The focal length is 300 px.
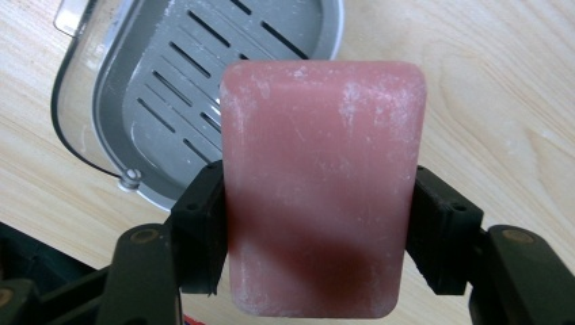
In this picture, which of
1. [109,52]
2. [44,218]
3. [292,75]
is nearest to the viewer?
[292,75]

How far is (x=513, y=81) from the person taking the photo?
0.536ft

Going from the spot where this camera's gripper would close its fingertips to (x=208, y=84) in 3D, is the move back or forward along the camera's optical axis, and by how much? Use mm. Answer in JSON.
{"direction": "forward", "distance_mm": 23}

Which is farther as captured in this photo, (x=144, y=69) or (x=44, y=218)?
(x=44, y=218)

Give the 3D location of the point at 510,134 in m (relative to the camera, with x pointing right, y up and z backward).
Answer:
(0.134, 0.017, -0.176)

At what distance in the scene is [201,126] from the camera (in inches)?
5.51

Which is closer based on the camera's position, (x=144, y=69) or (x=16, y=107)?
(x=144, y=69)

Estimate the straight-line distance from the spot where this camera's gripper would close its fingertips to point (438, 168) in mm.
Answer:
114

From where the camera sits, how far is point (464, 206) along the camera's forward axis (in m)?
0.070

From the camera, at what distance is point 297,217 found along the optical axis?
77 mm

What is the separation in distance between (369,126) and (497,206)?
18.0cm

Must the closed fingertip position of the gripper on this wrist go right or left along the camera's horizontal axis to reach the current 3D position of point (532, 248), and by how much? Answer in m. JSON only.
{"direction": "right", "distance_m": 0.043}

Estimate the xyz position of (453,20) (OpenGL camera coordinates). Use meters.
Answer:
(0.087, 0.074, -0.152)

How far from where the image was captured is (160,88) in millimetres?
140

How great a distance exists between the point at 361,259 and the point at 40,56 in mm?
199

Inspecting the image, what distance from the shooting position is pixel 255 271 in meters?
0.081

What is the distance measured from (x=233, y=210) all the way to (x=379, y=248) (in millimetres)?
40

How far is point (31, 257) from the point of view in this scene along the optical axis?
25.2 centimetres

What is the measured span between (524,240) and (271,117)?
0.063 m

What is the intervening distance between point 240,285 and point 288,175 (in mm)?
36

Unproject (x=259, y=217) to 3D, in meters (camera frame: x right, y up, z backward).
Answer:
(-0.007, -0.014, -0.077)

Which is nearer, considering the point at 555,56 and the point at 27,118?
the point at 555,56

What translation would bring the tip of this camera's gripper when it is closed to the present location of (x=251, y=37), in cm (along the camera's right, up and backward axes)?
(-2.4, 6.1, -1.6)

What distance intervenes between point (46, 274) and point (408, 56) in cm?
33.2

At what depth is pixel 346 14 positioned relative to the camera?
152 millimetres

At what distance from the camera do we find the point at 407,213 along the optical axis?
7.8 centimetres

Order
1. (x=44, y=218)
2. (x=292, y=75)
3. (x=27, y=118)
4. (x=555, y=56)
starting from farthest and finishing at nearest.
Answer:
(x=44, y=218), (x=27, y=118), (x=555, y=56), (x=292, y=75)
